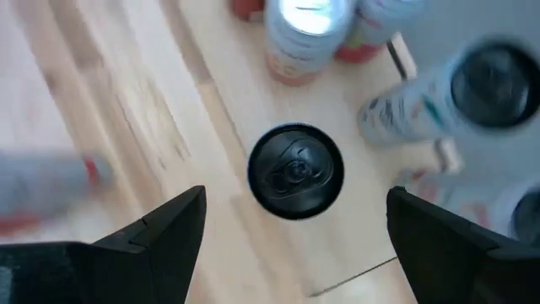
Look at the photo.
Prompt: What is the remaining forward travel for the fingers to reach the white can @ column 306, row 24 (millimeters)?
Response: 113 mm

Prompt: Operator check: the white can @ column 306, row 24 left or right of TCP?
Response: Right

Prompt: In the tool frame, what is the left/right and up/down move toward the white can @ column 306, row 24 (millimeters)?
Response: 13 mm to the right, then 74 mm up

